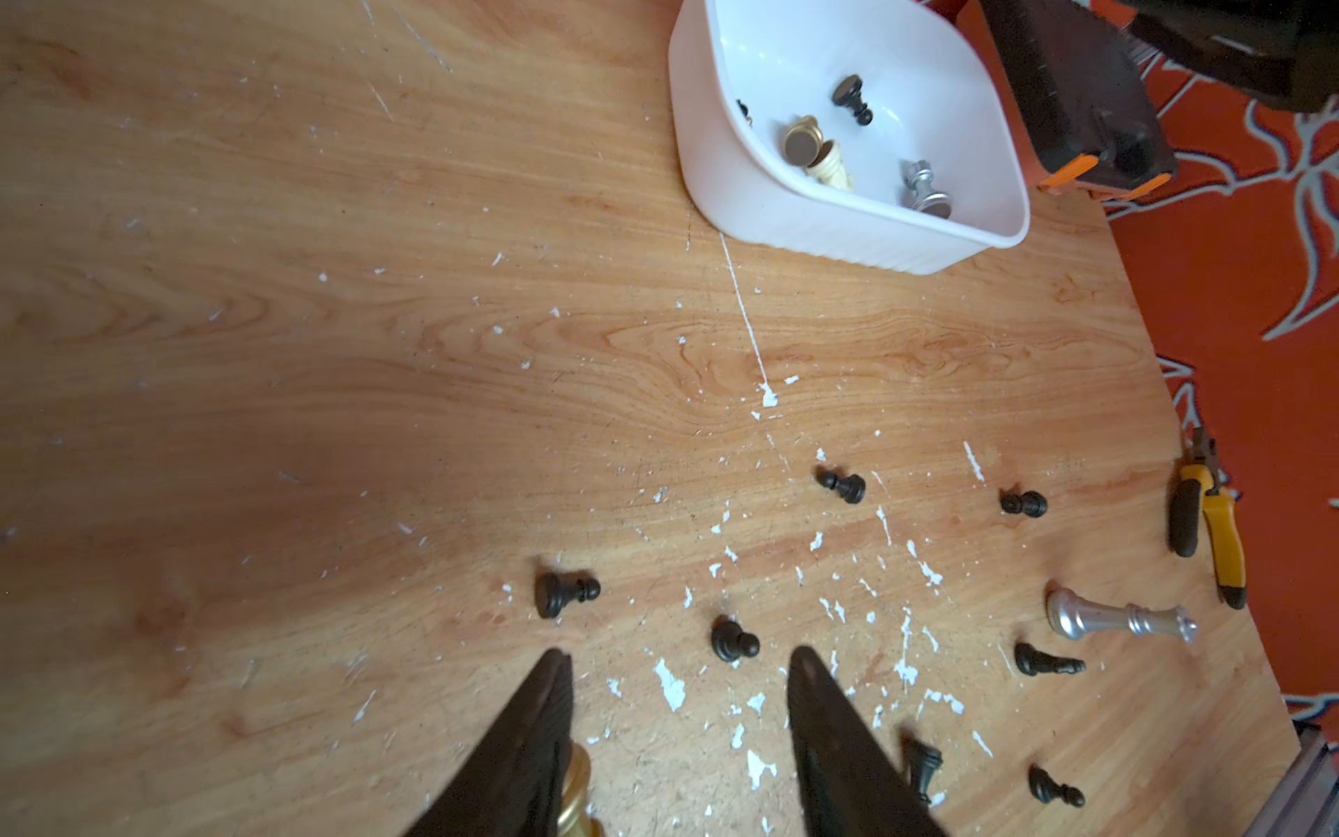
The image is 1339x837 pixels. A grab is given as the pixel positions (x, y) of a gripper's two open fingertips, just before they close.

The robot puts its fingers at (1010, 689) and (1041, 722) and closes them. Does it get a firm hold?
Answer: No

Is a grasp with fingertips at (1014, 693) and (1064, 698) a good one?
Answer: No

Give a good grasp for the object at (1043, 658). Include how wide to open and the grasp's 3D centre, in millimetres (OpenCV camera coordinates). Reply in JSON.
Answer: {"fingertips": [[1022, 644], [1050, 680]], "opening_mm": 31, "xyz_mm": [224, 151, 293]}

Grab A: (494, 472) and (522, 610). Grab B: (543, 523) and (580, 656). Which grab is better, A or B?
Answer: B

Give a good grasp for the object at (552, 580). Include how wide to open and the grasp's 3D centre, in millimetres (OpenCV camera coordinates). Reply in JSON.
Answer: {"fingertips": [[550, 521], [568, 665]], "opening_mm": 51, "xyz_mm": [-46, 69, 184]}

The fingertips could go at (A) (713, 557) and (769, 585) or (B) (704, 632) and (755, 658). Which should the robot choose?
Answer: B

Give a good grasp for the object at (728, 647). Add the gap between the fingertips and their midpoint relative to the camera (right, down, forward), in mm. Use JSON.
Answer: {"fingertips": [[688, 640], [769, 642]], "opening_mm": 42, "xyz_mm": [24, 98, 208]}

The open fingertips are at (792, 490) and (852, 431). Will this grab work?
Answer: No

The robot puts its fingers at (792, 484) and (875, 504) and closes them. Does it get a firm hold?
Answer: Yes

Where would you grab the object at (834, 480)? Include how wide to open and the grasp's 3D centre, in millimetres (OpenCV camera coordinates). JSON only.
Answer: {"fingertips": [[835, 531], [842, 447]], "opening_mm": 46, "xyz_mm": [90, 43, 261]}

